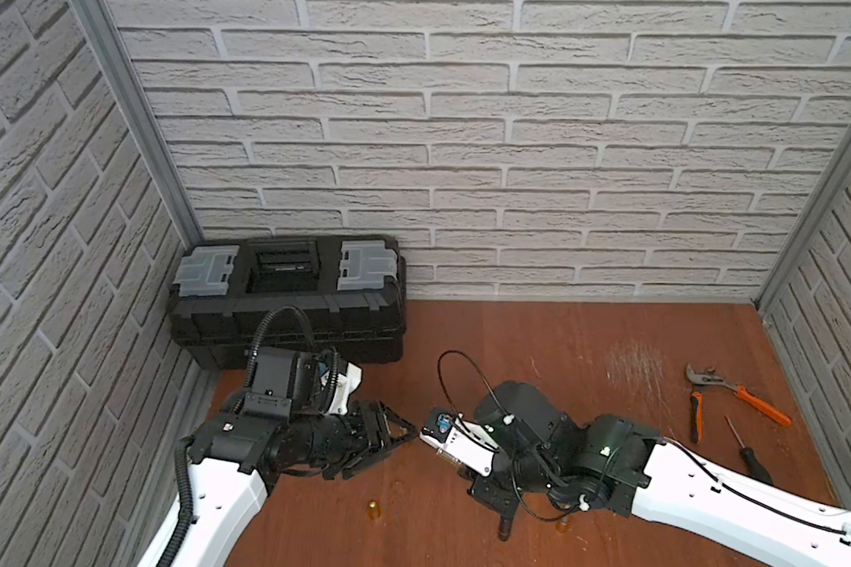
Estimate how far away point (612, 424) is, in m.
0.545
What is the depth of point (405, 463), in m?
0.984
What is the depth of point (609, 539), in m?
0.902
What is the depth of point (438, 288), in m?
1.247
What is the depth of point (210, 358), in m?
1.064
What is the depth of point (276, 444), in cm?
53.7
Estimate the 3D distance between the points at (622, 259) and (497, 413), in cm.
76.1
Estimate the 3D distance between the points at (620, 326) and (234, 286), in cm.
75.5
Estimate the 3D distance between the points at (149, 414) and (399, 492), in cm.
46.9
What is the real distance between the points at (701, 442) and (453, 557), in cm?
47.4
